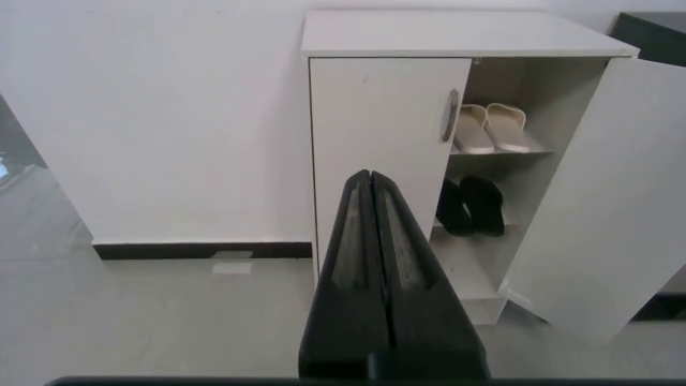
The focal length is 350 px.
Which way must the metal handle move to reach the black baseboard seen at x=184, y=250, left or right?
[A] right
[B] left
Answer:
B
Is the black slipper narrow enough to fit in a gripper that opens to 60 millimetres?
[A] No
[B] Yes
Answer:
A
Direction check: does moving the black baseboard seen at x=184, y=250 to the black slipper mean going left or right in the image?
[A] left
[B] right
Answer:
B
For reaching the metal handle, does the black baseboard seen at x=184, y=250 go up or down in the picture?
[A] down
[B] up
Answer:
B
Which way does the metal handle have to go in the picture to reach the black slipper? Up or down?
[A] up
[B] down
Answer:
B
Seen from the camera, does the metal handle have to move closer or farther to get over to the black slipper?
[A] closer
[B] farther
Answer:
B
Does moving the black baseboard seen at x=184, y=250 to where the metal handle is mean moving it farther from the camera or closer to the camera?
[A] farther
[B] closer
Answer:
B
